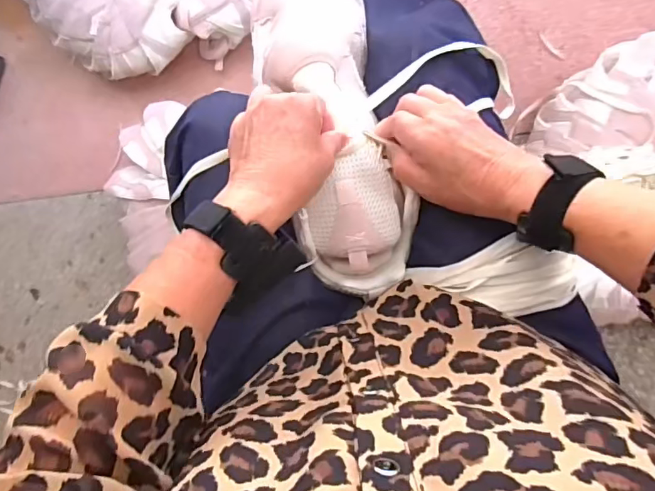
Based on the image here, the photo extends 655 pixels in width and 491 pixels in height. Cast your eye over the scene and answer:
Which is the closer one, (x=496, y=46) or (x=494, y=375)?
(x=494, y=375)

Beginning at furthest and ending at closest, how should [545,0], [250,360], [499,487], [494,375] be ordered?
[545,0], [250,360], [494,375], [499,487]

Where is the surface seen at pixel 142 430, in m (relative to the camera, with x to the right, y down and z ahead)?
(-0.100, 0.099, 0.265)

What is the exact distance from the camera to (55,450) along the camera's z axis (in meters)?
0.234

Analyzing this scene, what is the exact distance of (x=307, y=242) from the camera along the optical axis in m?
0.418

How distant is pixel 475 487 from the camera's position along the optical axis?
0.667 feet

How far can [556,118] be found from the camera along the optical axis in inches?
29.68

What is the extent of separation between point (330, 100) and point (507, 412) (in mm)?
261

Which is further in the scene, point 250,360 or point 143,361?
point 250,360

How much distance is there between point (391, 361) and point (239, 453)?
4.73 inches

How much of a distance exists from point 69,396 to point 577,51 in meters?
0.882

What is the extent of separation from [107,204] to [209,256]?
71.0cm

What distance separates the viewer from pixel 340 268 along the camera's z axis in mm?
472

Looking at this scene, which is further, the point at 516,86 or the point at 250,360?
the point at 516,86

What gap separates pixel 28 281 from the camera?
92.2 centimetres

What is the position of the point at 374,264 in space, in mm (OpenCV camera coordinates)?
(42, 17, 473)

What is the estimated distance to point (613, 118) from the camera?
2.338ft

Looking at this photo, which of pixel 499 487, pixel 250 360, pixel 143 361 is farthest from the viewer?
pixel 250 360

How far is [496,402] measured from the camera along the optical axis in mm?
274

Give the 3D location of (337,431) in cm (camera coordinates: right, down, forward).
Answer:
(0.4, 9.5, 25.9)

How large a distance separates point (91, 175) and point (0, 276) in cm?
27.7

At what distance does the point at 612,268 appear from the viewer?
0.991 ft

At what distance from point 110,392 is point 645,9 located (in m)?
0.956
